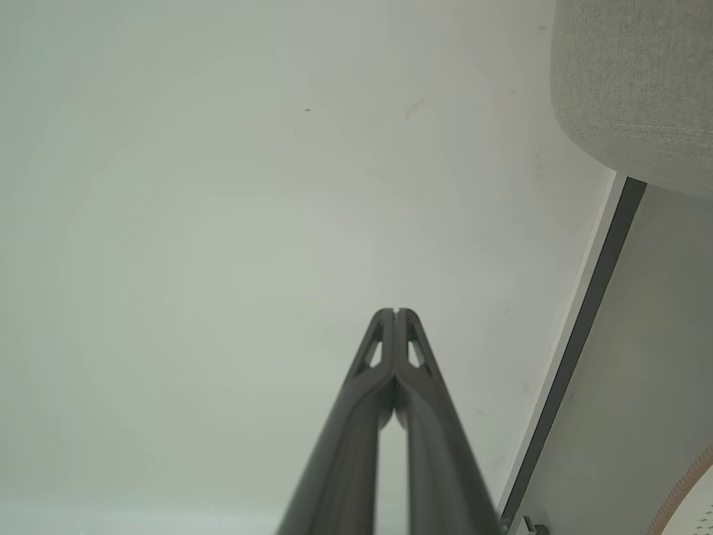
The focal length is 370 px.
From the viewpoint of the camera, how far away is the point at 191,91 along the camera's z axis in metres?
0.588

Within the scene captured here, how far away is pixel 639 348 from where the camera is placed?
58.1 centimetres

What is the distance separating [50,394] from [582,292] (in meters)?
1.143

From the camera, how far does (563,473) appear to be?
29.86 inches

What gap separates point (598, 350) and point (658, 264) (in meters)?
0.221

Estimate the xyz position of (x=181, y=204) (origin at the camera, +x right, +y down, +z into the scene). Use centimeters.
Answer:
(-29.3, -10.4, 65.4)

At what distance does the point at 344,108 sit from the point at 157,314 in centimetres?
51.9

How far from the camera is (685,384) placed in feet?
1.567

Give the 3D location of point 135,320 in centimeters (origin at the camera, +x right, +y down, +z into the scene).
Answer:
(-42.8, 10.4, 74.3)

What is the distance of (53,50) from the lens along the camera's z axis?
1.887ft

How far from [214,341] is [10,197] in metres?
0.410

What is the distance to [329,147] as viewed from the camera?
1.989 feet

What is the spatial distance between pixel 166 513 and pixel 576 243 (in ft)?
3.928

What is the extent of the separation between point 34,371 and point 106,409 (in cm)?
15.9

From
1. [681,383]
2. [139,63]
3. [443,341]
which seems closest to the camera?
[681,383]

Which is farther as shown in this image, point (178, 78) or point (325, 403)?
point (325, 403)

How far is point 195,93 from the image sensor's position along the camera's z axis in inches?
23.17

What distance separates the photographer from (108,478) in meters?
0.912

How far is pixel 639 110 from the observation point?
21.8 centimetres

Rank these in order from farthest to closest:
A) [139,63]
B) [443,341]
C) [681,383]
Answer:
[443,341]
[139,63]
[681,383]

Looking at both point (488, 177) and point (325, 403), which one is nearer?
point (488, 177)

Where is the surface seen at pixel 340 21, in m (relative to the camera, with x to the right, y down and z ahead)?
(-0.022, -0.349, 0.542)
